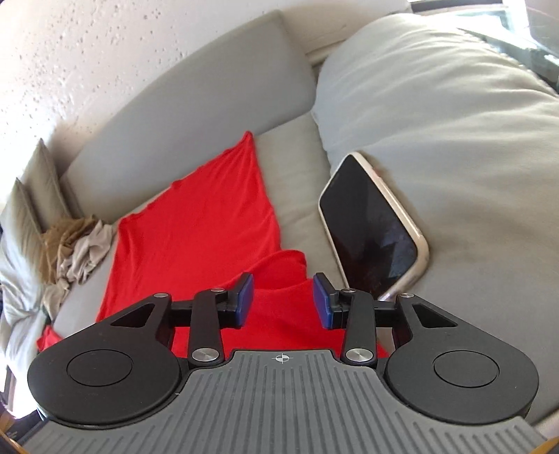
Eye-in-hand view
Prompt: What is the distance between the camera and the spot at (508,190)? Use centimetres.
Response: 12.3

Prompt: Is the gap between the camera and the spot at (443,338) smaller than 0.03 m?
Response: no

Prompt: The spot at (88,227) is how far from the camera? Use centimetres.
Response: 65.8

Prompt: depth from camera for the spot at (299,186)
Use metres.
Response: 0.352

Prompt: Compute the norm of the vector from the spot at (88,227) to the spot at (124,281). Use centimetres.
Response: 43.7

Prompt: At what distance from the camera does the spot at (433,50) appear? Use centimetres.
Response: 23.9

